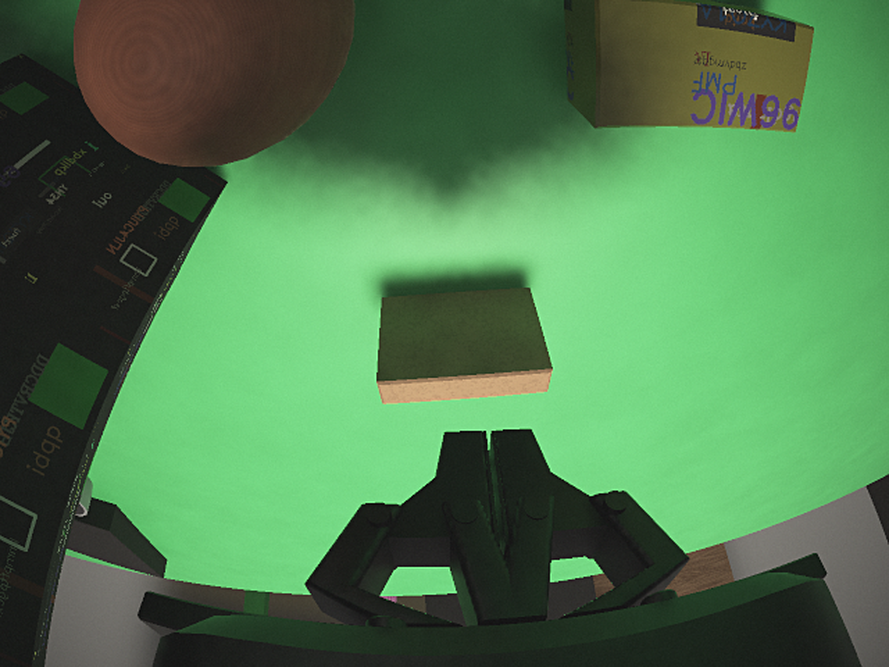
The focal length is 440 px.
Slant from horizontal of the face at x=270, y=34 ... 38°
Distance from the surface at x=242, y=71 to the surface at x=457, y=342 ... 10 cm
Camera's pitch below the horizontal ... 43°
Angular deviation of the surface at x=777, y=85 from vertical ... 90°
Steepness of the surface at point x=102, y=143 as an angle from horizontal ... 90°
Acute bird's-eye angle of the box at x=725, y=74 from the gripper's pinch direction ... 8°
